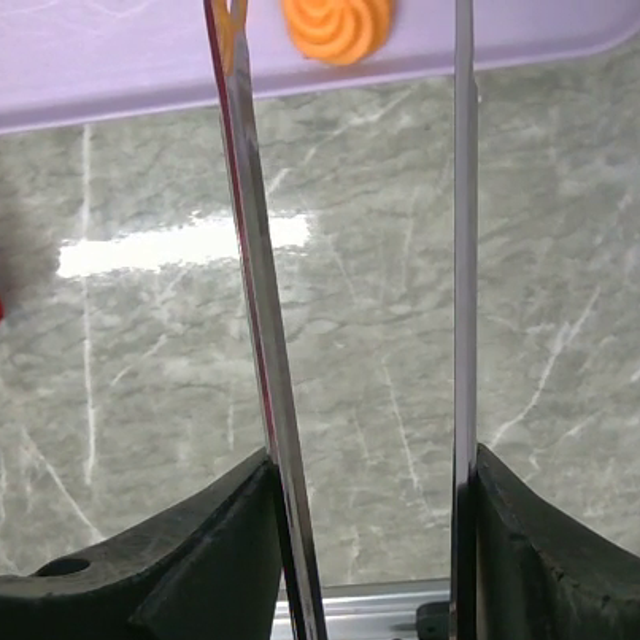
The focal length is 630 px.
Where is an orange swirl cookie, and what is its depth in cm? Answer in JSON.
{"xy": [339, 32], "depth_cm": 22.3}
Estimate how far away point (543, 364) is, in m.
0.313
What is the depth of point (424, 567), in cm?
39.6
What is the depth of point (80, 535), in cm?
38.8
